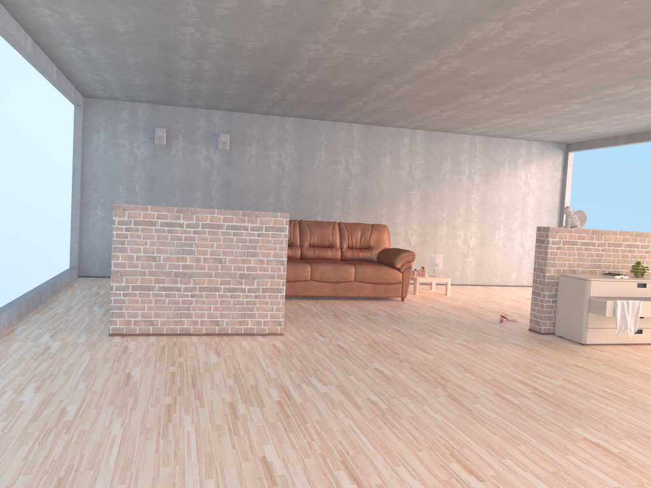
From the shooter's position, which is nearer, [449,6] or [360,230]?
[449,6]

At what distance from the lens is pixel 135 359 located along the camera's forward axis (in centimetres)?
388

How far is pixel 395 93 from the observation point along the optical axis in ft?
21.0

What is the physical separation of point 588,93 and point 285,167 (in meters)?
4.24

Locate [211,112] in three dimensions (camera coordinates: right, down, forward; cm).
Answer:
(-165, -190, 813)

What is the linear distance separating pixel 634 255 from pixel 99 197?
21.9ft

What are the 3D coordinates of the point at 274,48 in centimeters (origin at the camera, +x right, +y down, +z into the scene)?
(-44, -169, 488)

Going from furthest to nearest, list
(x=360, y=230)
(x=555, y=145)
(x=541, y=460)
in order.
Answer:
(x=555, y=145)
(x=360, y=230)
(x=541, y=460)

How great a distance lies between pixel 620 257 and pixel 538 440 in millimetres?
3557

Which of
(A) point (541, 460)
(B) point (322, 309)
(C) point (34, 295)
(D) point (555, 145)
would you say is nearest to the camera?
(A) point (541, 460)

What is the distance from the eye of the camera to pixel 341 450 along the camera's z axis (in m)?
2.56

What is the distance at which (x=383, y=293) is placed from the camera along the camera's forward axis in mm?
7119

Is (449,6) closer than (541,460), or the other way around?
(541,460)

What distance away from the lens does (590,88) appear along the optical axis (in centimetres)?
568

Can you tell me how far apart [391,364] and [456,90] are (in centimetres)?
335

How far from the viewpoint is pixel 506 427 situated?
9.75 feet

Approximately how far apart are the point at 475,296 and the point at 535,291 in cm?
246

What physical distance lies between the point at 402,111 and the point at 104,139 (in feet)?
13.5

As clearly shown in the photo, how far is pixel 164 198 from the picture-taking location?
26.4 feet

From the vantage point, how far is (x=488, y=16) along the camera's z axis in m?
3.85

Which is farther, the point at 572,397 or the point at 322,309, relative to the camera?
the point at 322,309

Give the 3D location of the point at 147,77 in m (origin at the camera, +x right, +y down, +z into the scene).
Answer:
(-1.98, -1.85, 6.28)

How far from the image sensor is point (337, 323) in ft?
18.2
